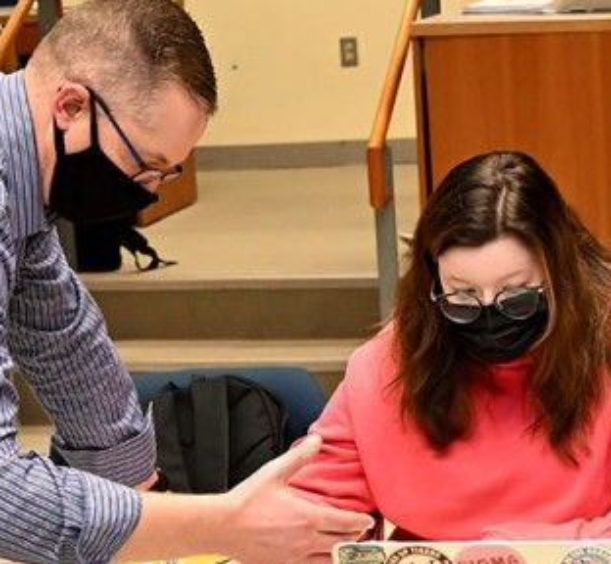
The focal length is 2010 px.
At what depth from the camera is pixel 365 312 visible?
603 cm

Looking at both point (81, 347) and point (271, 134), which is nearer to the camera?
point (81, 347)

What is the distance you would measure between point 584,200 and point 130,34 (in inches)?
126

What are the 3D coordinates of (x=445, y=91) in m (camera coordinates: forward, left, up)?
(5.53, -0.38, 0.52)

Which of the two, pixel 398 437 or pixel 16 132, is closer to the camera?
pixel 16 132

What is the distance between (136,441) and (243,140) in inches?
237

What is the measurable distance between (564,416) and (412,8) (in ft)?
9.83

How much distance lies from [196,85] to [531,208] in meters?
0.57

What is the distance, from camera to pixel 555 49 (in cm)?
540

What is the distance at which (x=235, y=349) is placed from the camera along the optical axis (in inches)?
239

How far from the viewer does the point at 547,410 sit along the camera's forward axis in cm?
275

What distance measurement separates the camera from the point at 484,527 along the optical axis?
277cm

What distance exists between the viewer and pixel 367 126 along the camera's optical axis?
860 cm

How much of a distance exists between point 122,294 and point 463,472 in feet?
11.8

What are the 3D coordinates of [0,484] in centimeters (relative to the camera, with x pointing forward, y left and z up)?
(219, 33, -22)

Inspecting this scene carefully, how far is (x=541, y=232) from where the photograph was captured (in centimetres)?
274

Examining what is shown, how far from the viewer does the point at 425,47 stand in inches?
218

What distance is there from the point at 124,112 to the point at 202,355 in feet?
11.8

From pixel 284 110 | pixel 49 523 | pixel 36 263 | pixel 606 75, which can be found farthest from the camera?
pixel 284 110

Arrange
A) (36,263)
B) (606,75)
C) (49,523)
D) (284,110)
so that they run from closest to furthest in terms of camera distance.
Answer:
(49,523) < (36,263) < (606,75) < (284,110)

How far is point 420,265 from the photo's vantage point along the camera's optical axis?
281cm

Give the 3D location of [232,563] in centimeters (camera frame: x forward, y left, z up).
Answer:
(277, 10, -39)

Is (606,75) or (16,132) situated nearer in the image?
(16,132)
